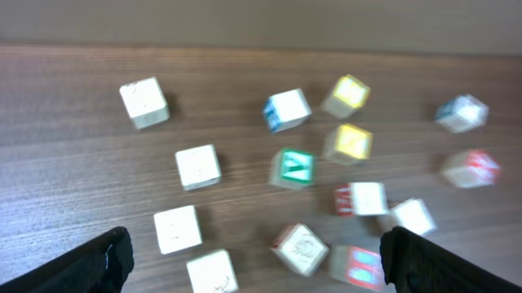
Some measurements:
If you walked around to the far side and faced the camera, would the wooden cube near (142, 94) be on your left or right relative to the blue-marked cube near (287, 111)? right
From the camera's view, which of the two is not the rightmost: the blue-marked cube near (287, 111) or the pale block near (198, 163)? the pale block
If this image loads line by line from the top down, which of the wooden cube near (142, 94) or the pale block near (198, 163) appears on screen first? the wooden cube
Taking the gripper as zero, is the wooden cube near (142, 94)'s sideways error toward the camera's left or right? left
